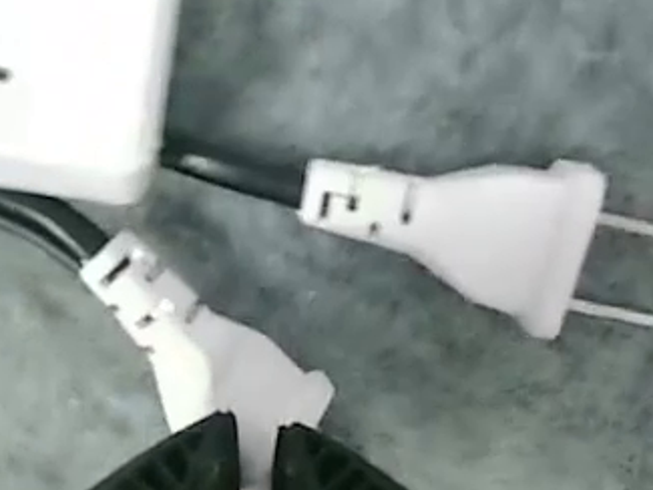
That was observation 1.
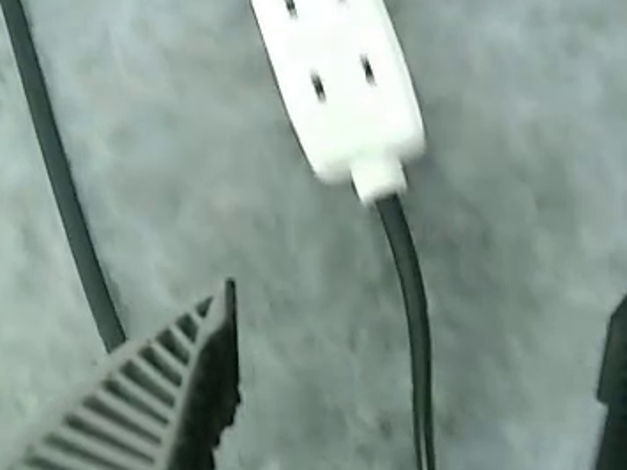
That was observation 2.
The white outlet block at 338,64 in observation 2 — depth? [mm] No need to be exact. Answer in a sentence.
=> I'd estimate 178 mm.
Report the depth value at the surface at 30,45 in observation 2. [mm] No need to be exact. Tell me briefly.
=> Depth: 210 mm.
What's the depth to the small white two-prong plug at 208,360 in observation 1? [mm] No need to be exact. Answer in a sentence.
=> I'd estimate 126 mm.
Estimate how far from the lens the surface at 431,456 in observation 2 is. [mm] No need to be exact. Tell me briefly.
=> 177 mm.
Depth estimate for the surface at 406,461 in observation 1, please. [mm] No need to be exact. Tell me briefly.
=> Estimated at 138 mm.
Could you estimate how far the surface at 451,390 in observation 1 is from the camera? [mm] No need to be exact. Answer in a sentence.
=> I'd say 136 mm.
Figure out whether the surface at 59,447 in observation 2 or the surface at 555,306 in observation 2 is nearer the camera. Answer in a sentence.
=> The surface at 59,447 in observation 2 is closest.
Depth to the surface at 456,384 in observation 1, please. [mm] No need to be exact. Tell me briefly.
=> 135 mm from the camera.
